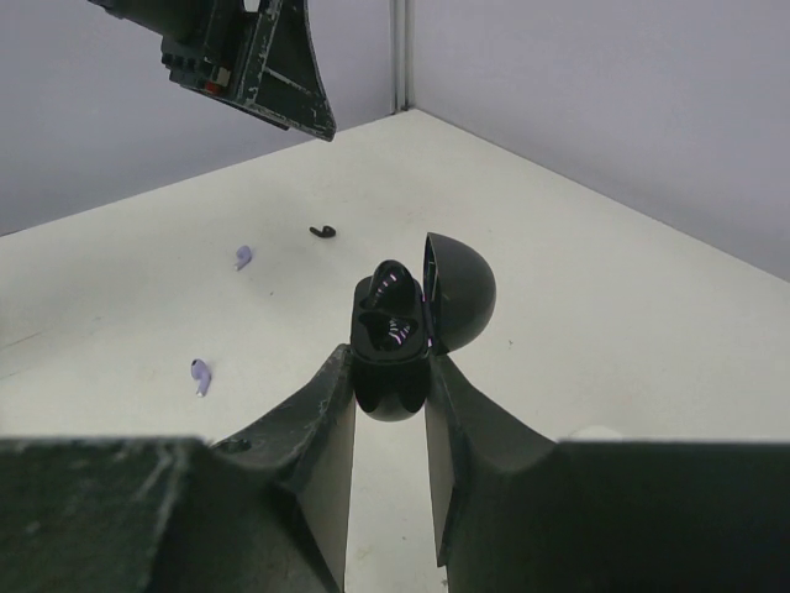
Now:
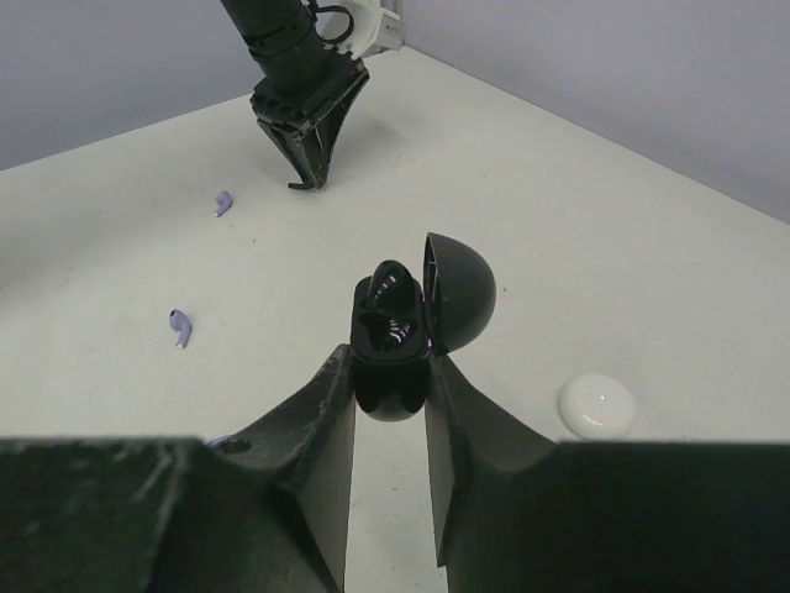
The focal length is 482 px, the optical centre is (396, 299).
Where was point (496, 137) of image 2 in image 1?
[501, 196]
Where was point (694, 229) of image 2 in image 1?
[691, 284]
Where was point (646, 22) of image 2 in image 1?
[638, 94]
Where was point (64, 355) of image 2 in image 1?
[91, 401]
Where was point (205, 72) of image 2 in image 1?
[228, 134]
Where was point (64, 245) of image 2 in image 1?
[94, 296]
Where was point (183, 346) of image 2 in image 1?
[203, 394]
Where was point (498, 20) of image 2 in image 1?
[501, 88]
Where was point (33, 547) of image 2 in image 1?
on the gripper
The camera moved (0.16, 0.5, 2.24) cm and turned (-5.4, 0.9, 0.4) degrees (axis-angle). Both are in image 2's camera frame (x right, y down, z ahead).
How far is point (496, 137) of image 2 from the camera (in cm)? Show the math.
Match in image 1: (501, 196)
Lens distortion: small
Corrected for the turn = (501, 196) rotated by (5.4, -0.9, -0.4) degrees = (495, 147)
Parallax in y = 147 - 137 = 10 px
Pixels from centre = 147 - 299 = -152 px
Depth = (focal length * move down - pixels from centre * move ahead) / parallax = (482 * 0.5 - (-152) * 2.24) / 10 = (241 - (-340.48)) / 10 = 581.48 / 10 = 58.1 cm
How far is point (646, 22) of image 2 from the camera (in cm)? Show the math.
Match in image 1: (638, 94)
Lens distortion: small
Corrected for the turn = (638, 94) rotated by (5.4, -0.9, -0.4) degrees = (638, 38)
Parallax in y = 38 - 22 = 16 px
Pixels from centre = 38 - 299 = -261 px
Depth = (focal length * move down - pixels from centre * move ahead) / parallax = (482 * 0.5 - (-261) * 2.24) / 16 = (241 - (-584.64)) / 16 = 825.64 / 16 = 51.6 cm
